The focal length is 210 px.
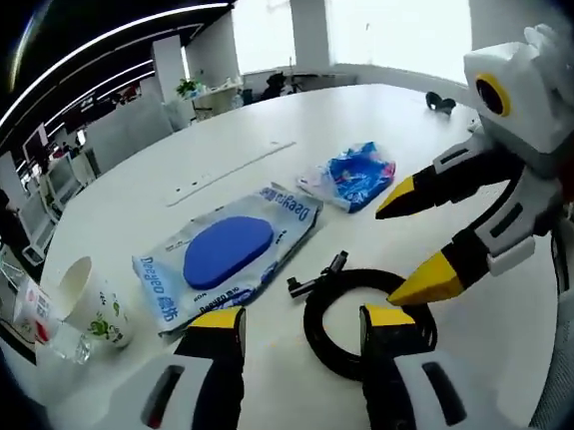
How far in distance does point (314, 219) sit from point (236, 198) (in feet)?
0.450

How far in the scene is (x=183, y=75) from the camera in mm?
4105

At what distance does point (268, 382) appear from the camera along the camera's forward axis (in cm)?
12.2

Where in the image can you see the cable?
(319, 325)

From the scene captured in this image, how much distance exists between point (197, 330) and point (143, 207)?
355 mm

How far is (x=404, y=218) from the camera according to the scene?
23.3 cm

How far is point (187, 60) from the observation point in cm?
467.3

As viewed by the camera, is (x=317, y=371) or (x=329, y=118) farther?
(x=329, y=118)

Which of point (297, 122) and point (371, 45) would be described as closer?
point (297, 122)

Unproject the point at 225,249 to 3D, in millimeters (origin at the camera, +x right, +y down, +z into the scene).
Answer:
(-66, 37, 218)

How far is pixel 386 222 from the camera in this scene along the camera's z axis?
0.762 ft

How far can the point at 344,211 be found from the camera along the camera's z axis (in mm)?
258

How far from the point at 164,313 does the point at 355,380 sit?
6.84 inches

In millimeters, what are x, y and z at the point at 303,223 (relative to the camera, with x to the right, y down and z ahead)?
(19, 10, 232)

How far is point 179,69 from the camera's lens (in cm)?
393.7

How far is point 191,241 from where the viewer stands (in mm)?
231

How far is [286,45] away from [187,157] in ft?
10.535

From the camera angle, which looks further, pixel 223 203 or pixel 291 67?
pixel 291 67
